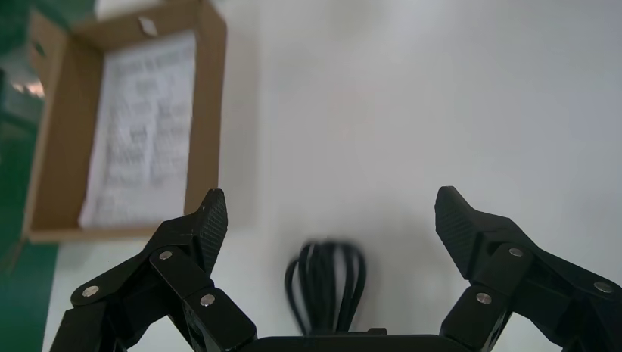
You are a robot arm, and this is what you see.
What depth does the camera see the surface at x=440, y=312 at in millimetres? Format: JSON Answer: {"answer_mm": 249}
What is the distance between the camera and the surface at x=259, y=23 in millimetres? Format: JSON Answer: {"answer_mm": 361}
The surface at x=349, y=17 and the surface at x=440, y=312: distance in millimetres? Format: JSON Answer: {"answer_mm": 285}
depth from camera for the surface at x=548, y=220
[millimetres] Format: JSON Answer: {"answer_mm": 245}
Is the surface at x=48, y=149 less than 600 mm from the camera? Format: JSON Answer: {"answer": true}
